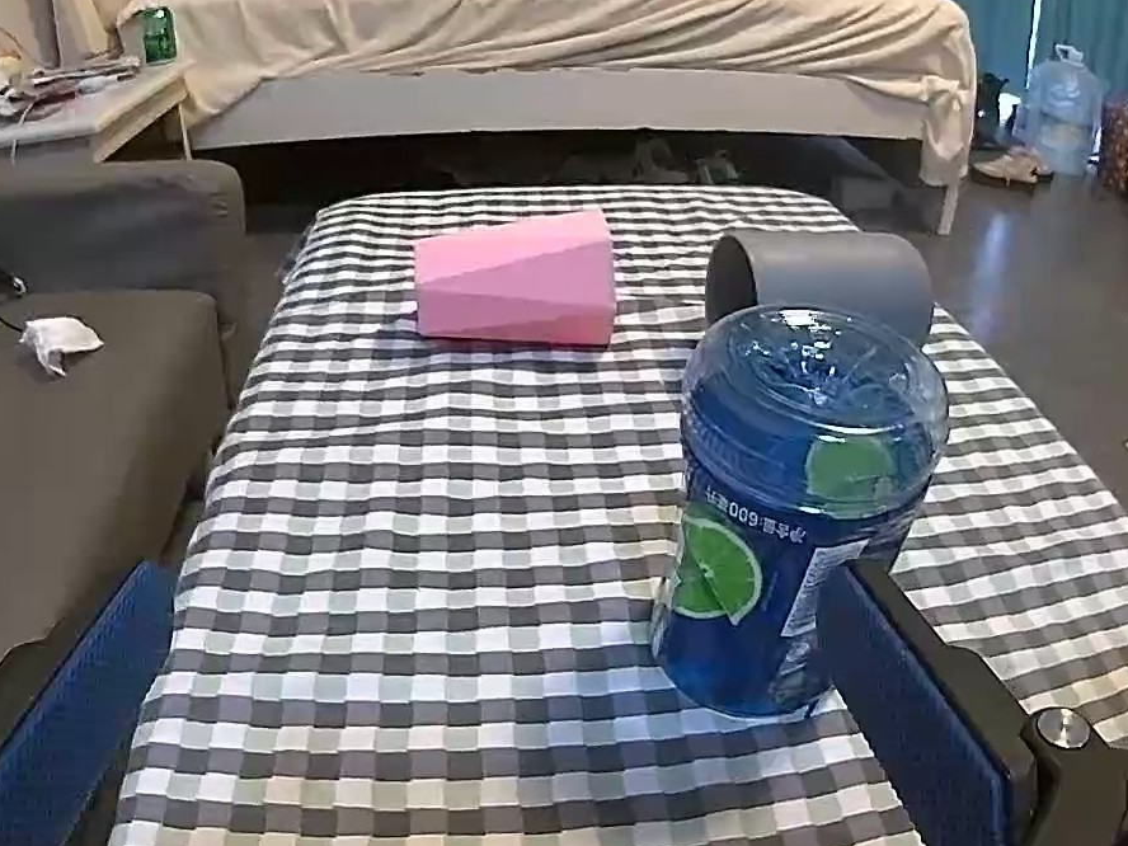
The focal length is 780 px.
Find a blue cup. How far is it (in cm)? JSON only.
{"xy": [795, 504], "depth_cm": 16.6}
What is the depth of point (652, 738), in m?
0.205
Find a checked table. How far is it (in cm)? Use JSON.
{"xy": [471, 841], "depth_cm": 17.7}
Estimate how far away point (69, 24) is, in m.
1.433
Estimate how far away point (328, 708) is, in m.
0.216
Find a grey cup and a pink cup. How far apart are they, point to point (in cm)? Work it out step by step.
Grey cup: at (827, 269), depth ≈ 32.7 cm
Pink cup: at (516, 295), depth ≈ 37.0 cm
Offset across the image ≈ 13.9 cm
Depth offset = 37.0 - 32.7 = 4.3 cm
Straight-line distance = √(offset across the image² + depth offset²) = √(13.9² + 4.3²) = 14.5 cm
